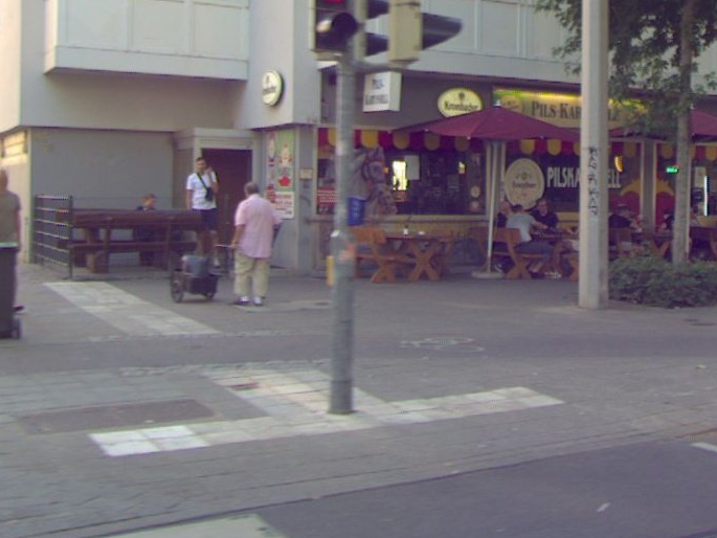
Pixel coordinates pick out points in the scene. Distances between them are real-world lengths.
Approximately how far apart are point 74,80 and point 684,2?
11153 millimetres

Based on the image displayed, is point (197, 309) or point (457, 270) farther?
point (457, 270)

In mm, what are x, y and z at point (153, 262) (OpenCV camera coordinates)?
(-3427, -126, 17823)

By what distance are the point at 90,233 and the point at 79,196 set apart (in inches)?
88.8

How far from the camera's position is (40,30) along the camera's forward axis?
19082 mm

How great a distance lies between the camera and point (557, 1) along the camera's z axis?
18630 mm

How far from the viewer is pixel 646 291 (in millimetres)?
13934

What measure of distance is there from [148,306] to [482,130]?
6.13m

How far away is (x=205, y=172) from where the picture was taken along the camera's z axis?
18233 millimetres

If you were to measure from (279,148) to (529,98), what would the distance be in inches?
197

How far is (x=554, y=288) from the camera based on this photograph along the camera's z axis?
15.1 metres

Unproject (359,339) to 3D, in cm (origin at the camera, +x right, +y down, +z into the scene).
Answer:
(3, 64, 991)

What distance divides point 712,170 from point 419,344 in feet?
55.1

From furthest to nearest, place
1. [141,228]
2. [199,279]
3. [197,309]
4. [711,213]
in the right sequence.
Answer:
[711,213], [141,228], [199,279], [197,309]

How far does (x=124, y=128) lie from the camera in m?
20.1

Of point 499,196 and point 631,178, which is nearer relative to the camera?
point 499,196

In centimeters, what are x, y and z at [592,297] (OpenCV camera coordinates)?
(309, 37, 1339)

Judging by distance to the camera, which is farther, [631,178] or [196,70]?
[631,178]

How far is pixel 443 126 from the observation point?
16.9 m

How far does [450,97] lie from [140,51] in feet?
18.5

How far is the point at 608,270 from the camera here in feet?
48.3

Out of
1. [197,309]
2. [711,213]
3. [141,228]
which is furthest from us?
[711,213]

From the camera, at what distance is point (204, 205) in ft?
60.0
